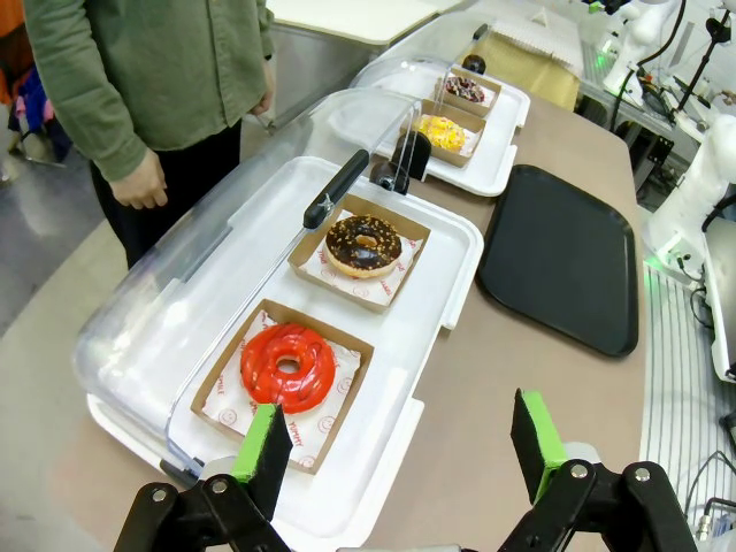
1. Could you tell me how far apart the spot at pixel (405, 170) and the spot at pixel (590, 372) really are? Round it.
37cm.
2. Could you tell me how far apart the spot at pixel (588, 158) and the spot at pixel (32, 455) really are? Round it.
176cm.
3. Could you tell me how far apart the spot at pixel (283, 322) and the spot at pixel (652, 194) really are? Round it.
274cm.
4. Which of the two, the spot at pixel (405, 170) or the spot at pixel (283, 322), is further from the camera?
The spot at pixel (405, 170).
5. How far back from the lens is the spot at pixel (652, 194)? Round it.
225cm.
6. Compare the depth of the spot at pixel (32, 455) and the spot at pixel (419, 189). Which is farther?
The spot at pixel (32, 455).
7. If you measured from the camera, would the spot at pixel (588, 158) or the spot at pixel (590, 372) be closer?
The spot at pixel (590, 372).
